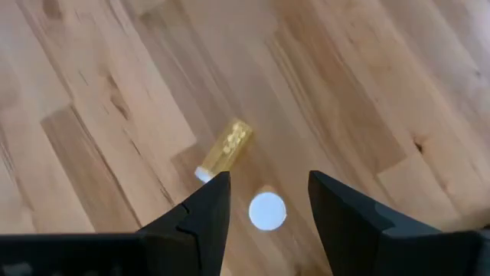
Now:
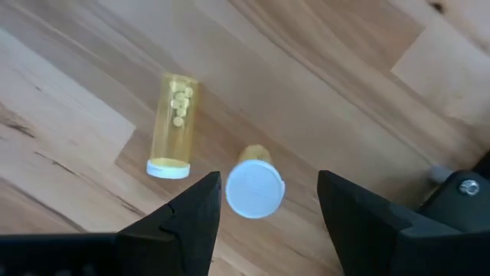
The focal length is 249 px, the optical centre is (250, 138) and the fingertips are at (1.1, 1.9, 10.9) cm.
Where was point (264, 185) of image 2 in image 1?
[274, 208]
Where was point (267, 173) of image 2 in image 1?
[277, 201]
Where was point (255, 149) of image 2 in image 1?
[270, 188]
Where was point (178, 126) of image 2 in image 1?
[226, 153]
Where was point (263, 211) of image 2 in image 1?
[269, 225]
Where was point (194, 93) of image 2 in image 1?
[245, 137]
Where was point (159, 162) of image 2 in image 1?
[205, 171]
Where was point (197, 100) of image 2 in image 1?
[245, 142]
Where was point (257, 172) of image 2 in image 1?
[271, 200]
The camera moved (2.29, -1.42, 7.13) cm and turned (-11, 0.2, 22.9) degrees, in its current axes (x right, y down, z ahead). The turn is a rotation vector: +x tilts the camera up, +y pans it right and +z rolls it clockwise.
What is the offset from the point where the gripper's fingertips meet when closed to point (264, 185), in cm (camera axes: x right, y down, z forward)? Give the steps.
Same point in image 1: (274, 208)
Lens distortion: small
Without the rotation = (274, 208) rotated by (11, -0.2, -22.9) degrees = (288, 146)
Parallax in y = 146 − 185 = -39 px
Pixels from centre = 146 − 138 = 8 px
Depth = (focal length × move down − pixels from centre × move ahead) / parallax = (249 × (-1.42) − 8 × 7.13) / (-39) = (-353.58 − 57.04) / (-39) = -410.62 / (-39) = 10.5 cm
Right of the camera = (x − centre x) × depth / focal length = (264 − 250) × 10.5 / 249 = 0.6 cm
Down from the camera = (y − centre y) × depth / focal length = (185 − 138) × 10.5 / 249 = 2.0 cm
From the fingertips = (right, down, depth) − fingertips = (0.6, 2.0, 10.5) − (1.1, 1.9, 10.9) = (-0.5, 0.1, -0.4) cm
Is that point where the fingertips would close? yes
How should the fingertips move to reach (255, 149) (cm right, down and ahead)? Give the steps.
Same point in image 1: (270, 188)
Lens distortion: small
Without the rotation = (270, 188) rotated by (11, -0.2, -22.9) degrees = (277, 129)
Parallax in x = 277 − 255 = 22 px
Pixels from centre = 277 − 250 = 27 px
Depth = (focal length × move right − pixels from centre × move ahead) / parallax = (249 × 2.29 − 27 × 7.13) / 22 = (570.21 − 192.51) / 22 = 377.7 / 22 = 17.2 cm
Right of the camera = (x − centre x) × depth / focal length = (255 − 250) × 17.2 / 249 = 0.3 cm
Down from the camera = (y − centre y) × depth / focal length = (149 − 138) × 17.2 / 249 = 0.8 cm
From the fingertips = (right, down, depth) − fingertips = (0.3, 0.8, 17.2) − (1.1, 1.9, 10.9) = (-0.8, -1.1, 6.3) cm
Is that point where the fingertips would close? no
